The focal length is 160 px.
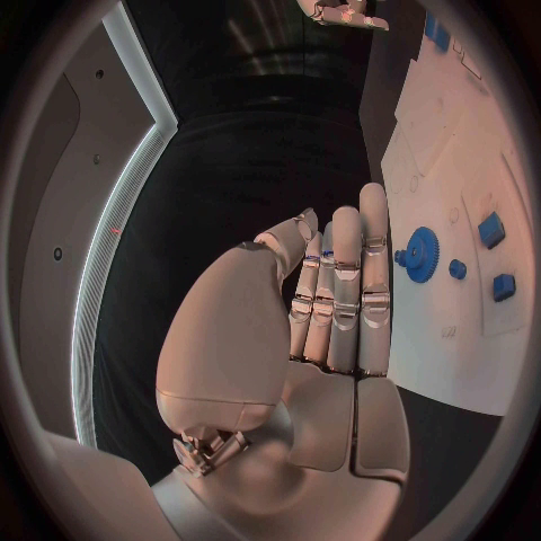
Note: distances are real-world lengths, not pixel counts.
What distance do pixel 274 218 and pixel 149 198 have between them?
3.554 ft

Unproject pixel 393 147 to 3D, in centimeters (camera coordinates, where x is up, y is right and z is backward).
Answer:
(20.5, 25.2, -21.6)

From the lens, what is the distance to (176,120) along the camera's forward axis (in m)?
1.117

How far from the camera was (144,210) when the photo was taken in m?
0.947

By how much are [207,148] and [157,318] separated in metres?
1.013

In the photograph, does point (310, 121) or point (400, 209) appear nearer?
point (400, 209)

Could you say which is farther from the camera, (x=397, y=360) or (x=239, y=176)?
(x=239, y=176)

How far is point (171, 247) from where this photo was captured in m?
0.808

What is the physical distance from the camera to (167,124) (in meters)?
1.066

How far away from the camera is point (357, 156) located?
2.471 feet

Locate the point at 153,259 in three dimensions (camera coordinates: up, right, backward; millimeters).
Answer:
(57, -767, -817)

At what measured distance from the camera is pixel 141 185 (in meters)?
1.007

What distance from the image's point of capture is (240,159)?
0.867 metres

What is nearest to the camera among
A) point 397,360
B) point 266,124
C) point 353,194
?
point 397,360

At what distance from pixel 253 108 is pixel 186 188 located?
757 millimetres

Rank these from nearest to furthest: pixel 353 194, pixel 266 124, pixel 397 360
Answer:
pixel 397 360 → pixel 353 194 → pixel 266 124

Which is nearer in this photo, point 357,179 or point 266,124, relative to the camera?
point 357,179

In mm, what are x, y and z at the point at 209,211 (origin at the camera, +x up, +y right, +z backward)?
(275, -364, -815)

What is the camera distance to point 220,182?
0.852 metres

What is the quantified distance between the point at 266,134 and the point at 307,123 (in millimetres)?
293

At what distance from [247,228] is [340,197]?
0.498 meters

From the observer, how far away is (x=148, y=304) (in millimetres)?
756

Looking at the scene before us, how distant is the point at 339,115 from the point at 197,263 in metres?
1.263
